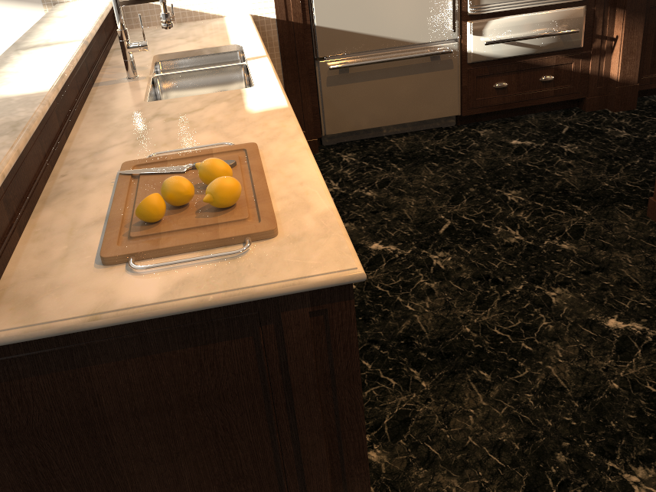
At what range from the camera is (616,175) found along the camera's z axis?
3.61 meters

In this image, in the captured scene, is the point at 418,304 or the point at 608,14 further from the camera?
the point at 608,14

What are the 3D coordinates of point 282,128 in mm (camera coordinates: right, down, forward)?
(-143, -366, 2078)

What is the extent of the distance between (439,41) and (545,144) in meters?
0.90

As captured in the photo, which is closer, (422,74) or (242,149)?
(242,149)

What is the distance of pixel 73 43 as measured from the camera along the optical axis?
102 inches

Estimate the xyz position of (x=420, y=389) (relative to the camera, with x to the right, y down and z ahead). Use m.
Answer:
(0.31, 0.49, 2.35)

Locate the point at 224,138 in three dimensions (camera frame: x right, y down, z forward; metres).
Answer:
(-0.32, -0.33, 2.05)

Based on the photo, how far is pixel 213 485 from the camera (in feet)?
5.22

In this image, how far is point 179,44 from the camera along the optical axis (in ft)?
10.6

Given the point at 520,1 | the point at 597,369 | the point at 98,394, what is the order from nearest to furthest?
the point at 98,394, the point at 597,369, the point at 520,1

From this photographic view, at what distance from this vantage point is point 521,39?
13.3 feet

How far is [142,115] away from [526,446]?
5.39 feet

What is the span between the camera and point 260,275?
1.35m

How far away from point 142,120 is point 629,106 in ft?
11.2

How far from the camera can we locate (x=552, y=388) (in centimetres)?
230

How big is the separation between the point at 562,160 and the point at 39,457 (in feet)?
10.5

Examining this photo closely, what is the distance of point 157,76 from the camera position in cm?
289

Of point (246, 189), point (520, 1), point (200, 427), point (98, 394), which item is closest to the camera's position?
point (98, 394)

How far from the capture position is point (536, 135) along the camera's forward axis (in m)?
4.19

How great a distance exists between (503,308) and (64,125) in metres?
1.75

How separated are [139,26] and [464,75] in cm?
198

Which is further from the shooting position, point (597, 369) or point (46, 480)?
point (597, 369)
